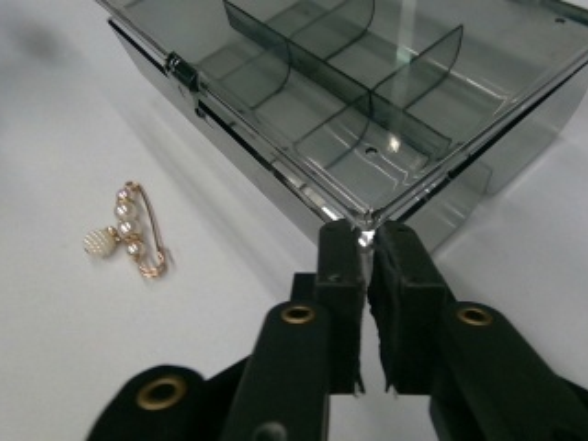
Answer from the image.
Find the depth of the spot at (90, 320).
16.5 cm.
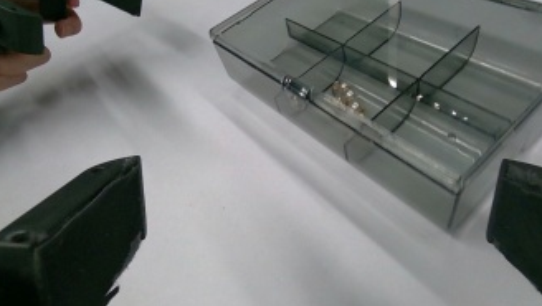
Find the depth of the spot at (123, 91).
31.2 cm.
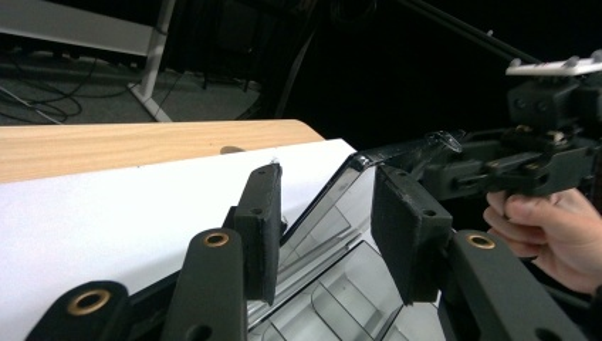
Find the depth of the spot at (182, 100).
183.5 cm.
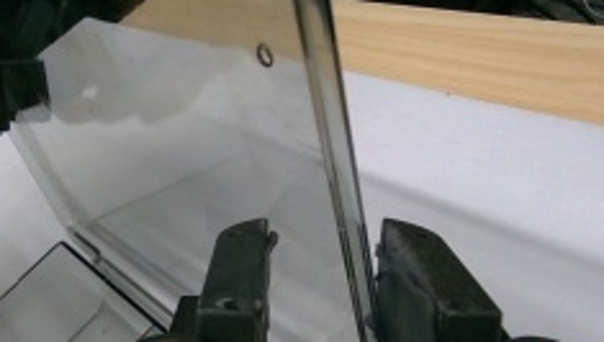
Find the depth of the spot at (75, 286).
25.0 cm.
